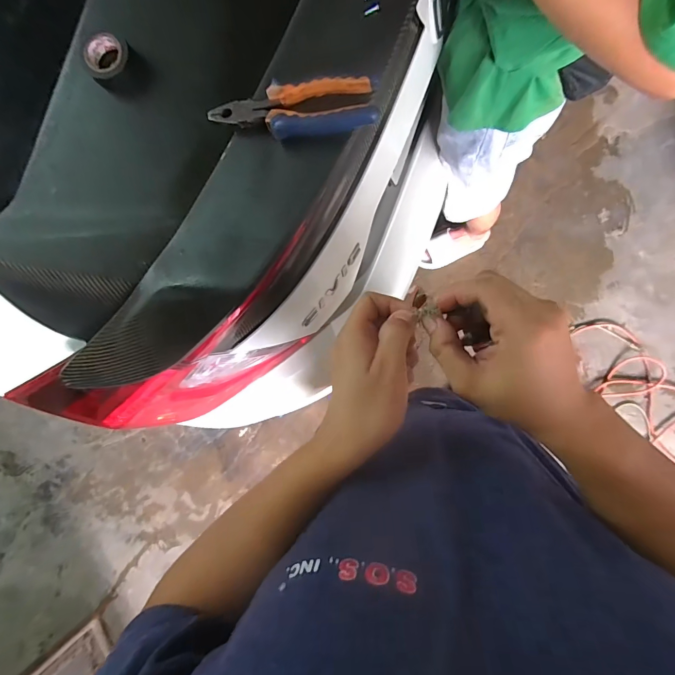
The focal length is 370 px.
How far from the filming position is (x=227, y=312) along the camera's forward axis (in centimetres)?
42.0

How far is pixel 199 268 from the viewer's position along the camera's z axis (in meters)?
0.407

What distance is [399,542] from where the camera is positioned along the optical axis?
23.8cm

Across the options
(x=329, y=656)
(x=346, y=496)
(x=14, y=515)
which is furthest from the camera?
(x=14, y=515)

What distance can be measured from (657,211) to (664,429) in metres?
0.757

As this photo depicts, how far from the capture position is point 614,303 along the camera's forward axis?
1.311 meters

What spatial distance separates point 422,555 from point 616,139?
168.6 centimetres

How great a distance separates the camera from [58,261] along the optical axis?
0.427 meters

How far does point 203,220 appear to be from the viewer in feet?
1.336

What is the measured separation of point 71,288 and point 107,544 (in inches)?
57.95

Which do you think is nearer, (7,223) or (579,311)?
(7,223)

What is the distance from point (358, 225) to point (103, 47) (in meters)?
0.380

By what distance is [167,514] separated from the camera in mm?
1460

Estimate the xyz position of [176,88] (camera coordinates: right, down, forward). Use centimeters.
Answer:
(-19.5, -30.2, 45.2)

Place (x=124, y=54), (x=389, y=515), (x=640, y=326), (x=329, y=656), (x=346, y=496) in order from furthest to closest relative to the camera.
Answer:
(x=640, y=326)
(x=124, y=54)
(x=346, y=496)
(x=389, y=515)
(x=329, y=656)

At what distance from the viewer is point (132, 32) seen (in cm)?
45.2

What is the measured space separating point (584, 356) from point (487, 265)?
466mm

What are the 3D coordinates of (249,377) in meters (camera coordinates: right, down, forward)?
(-0.167, 0.076, 0.708)

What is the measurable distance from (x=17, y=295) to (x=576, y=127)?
170.2cm

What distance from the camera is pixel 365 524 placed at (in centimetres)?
25.9

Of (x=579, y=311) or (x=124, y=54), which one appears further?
(x=579, y=311)

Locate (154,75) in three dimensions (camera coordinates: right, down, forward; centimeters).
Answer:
(-22.3, -31.8, 45.3)
